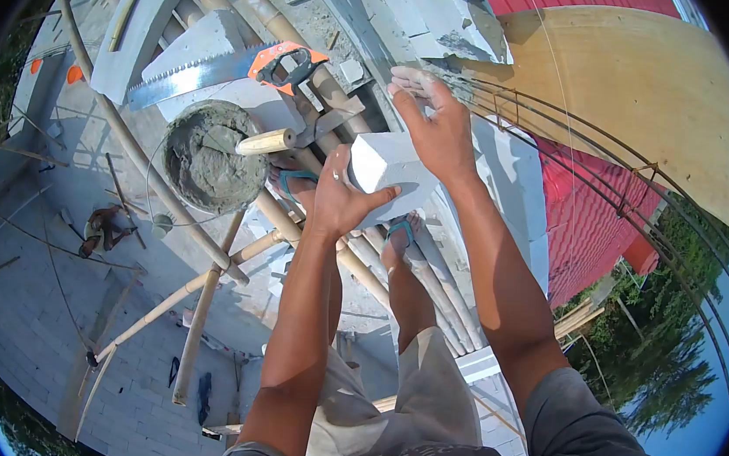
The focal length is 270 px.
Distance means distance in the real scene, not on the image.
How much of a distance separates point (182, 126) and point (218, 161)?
0.375 feet

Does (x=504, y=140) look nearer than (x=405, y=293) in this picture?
Yes

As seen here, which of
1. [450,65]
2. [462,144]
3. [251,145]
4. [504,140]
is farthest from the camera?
[450,65]

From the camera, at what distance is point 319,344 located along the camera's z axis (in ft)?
1.123

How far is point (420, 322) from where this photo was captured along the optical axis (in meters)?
0.618

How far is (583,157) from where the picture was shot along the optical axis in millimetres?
1215

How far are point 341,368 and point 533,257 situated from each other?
65.9 centimetres

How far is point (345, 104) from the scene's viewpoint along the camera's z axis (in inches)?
25.01

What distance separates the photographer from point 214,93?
50.5 cm

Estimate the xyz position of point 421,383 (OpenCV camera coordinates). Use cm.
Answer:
(12.2, 32.4, 49.0)

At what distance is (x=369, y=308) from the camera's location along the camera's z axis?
359.3 cm

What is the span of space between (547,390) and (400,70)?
0.386 m

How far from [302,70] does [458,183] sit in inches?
16.36

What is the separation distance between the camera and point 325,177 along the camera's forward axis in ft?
1.340

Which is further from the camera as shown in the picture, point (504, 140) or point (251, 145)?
point (504, 140)

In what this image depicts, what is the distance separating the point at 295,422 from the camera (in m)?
0.258

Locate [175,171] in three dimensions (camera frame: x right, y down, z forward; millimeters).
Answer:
(-402, -128, 463)

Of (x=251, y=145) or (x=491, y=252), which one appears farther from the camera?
(x=251, y=145)

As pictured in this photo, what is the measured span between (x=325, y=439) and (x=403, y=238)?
0.701 m

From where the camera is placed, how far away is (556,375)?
194 mm

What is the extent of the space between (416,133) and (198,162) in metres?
0.461

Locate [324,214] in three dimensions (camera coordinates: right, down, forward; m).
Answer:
(-0.058, -0.019, 0.388)

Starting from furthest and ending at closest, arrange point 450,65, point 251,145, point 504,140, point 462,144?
point 450,65 → point 504,140 → point 251,145 → point 462,144
